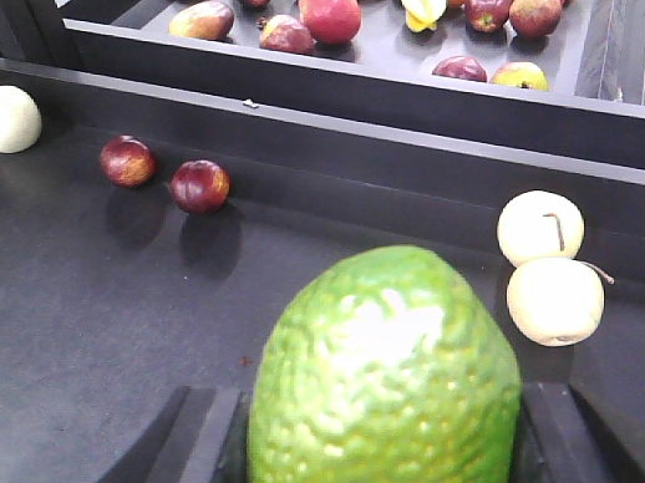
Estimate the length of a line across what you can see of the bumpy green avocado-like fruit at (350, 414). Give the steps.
True span ≈ 5.1 cm
Endpoints: (250, 413), (516, 418)
Apparent span = √((516 − 250)² + (418 − 413)²) = 266 px
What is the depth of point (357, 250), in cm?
67.2
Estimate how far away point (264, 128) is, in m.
0.739
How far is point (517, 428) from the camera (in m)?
0.121
